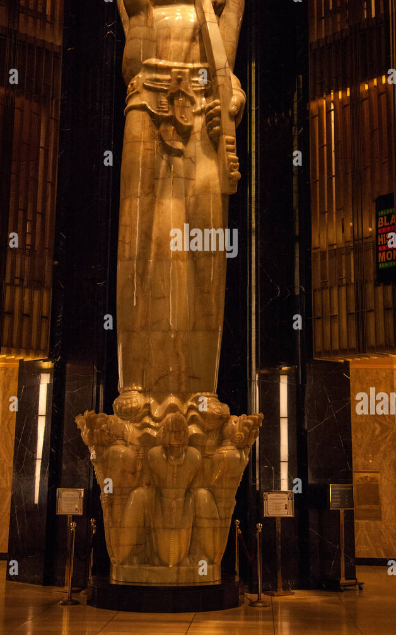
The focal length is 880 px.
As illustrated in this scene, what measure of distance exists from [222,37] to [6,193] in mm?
5008

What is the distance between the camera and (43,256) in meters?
16.1

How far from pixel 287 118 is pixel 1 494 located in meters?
9.30

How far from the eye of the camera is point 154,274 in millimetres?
12864

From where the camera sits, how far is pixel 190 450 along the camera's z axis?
1210cm

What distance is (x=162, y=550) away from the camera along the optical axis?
12040mm

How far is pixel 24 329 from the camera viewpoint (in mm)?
15710

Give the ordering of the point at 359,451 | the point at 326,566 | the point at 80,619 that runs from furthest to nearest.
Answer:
the point at 359,451 → the point at 326,566 → the point at 80,619

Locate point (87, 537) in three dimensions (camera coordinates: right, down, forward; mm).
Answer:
(-1781, 3542, 14464)

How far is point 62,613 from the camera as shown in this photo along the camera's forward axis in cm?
1173

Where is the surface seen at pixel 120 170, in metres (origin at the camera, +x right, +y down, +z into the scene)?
(-1.26, -2.41, 14.35)

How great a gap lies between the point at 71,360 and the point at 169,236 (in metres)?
3.63

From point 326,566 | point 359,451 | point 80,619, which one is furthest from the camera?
point 359,451

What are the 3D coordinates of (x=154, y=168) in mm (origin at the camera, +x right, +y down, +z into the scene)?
(-653, -2219, 13068)

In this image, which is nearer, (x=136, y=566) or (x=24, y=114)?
(x=136, y=566)

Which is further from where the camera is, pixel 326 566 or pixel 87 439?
pixel 326 566

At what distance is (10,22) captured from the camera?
1601 cm

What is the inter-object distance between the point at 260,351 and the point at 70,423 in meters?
3.44

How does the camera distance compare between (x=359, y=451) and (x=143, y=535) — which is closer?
(x=143, y=535)

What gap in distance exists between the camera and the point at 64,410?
50.0ft

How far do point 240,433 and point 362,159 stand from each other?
606 centimetres

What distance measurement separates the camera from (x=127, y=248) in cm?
1299

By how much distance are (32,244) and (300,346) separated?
517 cm
